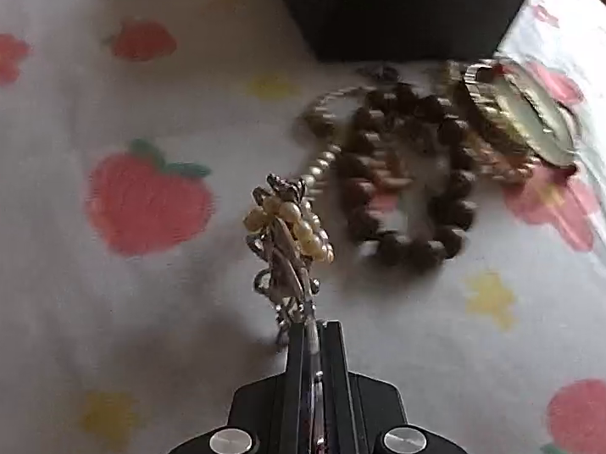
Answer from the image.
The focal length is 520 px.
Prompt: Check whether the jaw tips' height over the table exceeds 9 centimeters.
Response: nope

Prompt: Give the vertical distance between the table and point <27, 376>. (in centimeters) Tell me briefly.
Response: It's 0.0 centimeters up.

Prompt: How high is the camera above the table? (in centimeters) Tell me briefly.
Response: The camera is at 15.9 centimeters.

